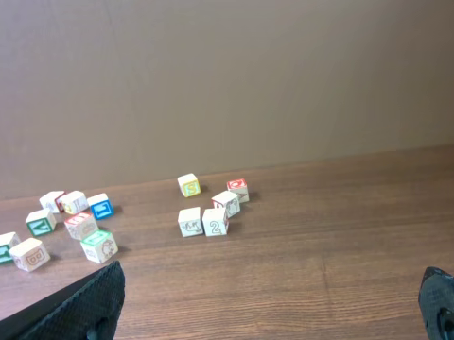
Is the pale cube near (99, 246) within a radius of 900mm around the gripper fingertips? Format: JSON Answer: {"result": true}
